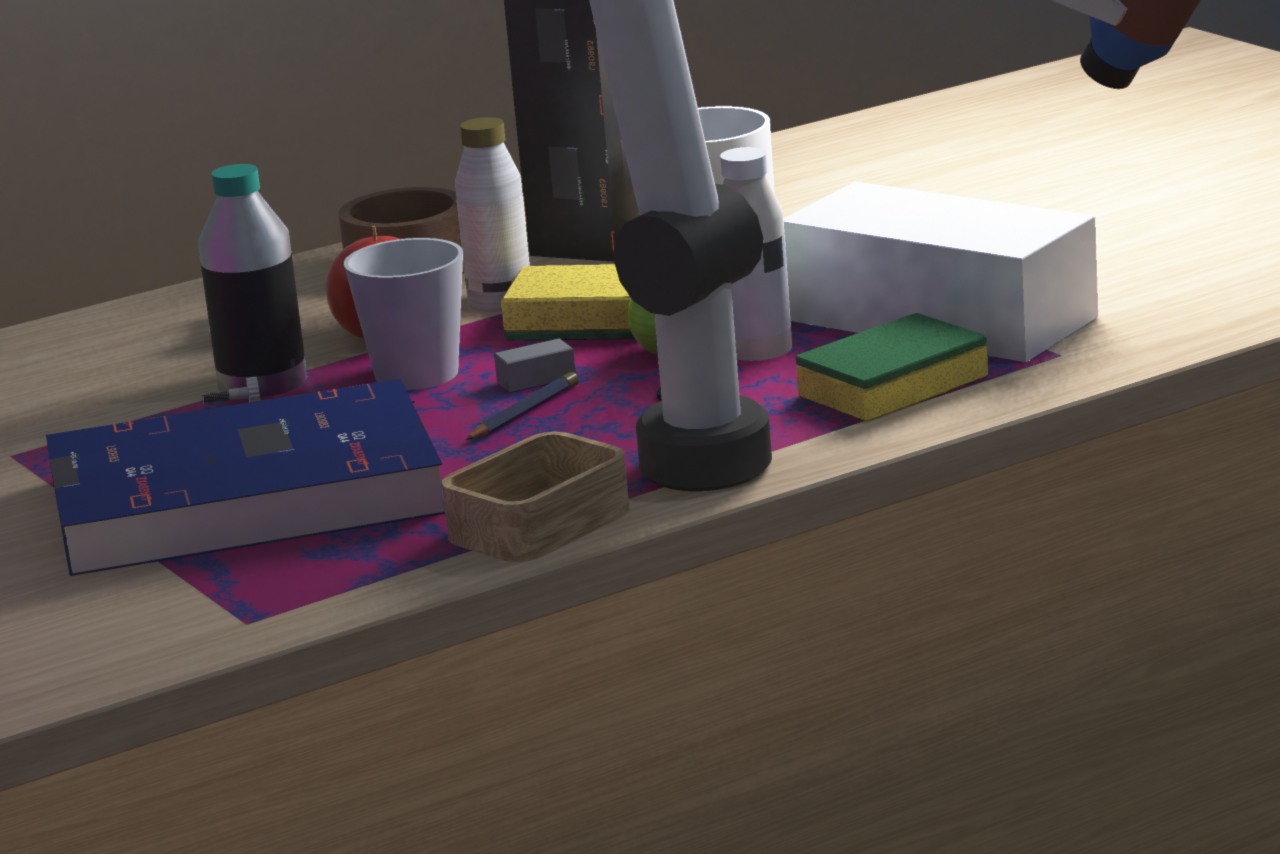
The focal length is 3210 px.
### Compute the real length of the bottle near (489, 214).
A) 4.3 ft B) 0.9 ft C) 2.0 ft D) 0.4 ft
D

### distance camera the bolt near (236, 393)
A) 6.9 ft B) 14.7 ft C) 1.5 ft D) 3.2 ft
A

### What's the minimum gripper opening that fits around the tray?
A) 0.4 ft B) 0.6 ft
A

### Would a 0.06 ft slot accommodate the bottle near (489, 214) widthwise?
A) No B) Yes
A

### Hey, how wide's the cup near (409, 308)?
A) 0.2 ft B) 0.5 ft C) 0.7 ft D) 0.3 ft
A

